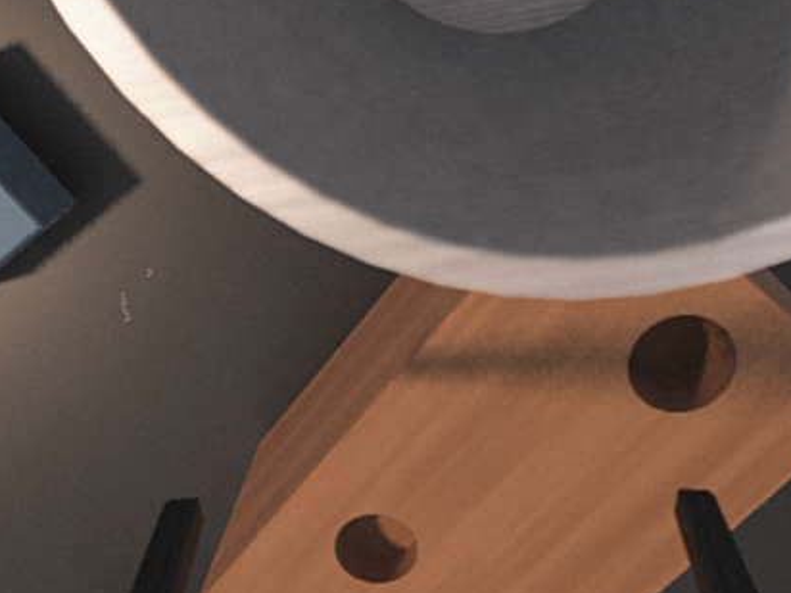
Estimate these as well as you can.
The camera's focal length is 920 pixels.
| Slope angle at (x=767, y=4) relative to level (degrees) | 89 |
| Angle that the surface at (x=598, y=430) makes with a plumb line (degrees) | 90 |
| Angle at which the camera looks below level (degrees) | 69 |
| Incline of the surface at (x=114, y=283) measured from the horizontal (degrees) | 0 |
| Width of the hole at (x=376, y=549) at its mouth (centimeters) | 1.4 |
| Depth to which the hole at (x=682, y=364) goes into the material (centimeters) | 1.5 |
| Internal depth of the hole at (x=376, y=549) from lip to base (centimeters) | 0.8 |
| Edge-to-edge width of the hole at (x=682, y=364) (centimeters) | 1.6 |
